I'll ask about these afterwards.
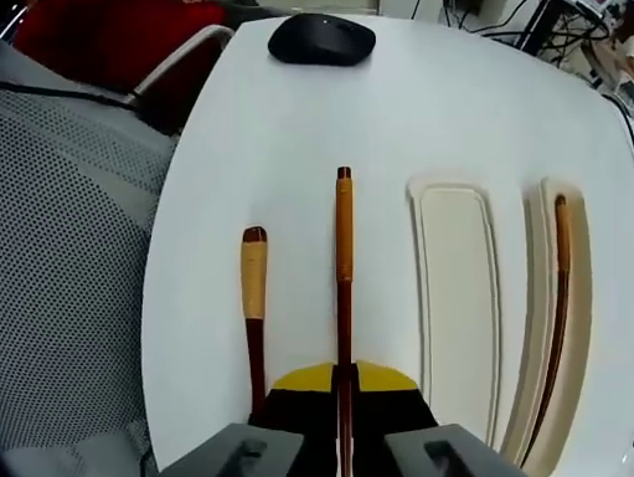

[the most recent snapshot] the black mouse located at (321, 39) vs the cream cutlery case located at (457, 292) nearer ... the cream cutlery case
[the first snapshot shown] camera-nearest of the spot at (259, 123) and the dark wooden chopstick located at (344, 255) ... the dark wooden chopstick located at (344, 255)
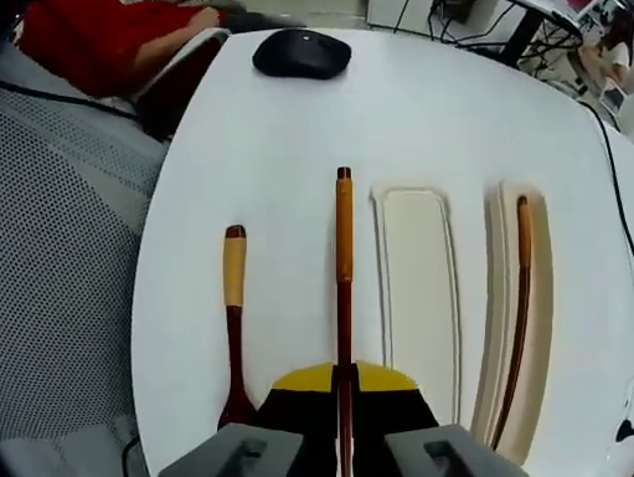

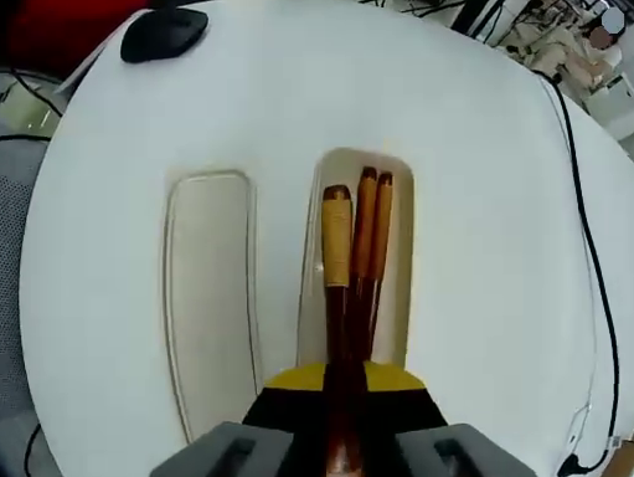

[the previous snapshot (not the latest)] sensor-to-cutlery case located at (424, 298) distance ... 162 mm
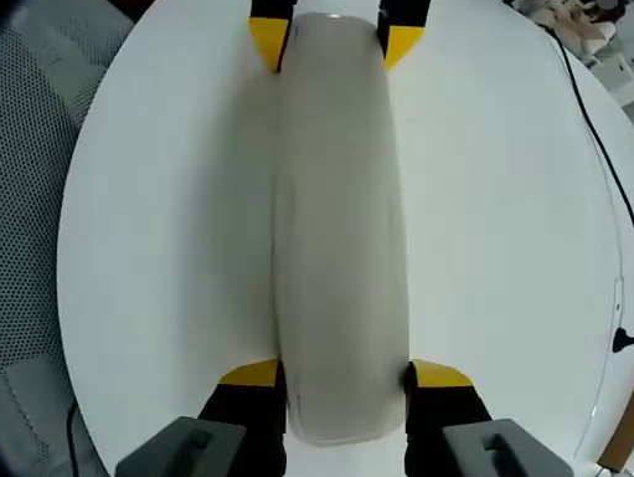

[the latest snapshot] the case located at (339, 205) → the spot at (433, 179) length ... 80 mm
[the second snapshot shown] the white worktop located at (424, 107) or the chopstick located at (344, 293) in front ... the chopstick
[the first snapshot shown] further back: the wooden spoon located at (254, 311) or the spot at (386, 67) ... the spot at (386, 67)
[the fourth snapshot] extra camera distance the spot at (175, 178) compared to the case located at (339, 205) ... 33 mm
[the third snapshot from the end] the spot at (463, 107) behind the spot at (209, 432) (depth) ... 66 mm
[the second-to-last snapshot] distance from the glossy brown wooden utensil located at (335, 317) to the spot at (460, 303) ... 82 mm
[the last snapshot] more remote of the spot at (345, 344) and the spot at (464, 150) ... the spot at (464, 150)
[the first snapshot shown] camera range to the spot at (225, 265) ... 161 mm
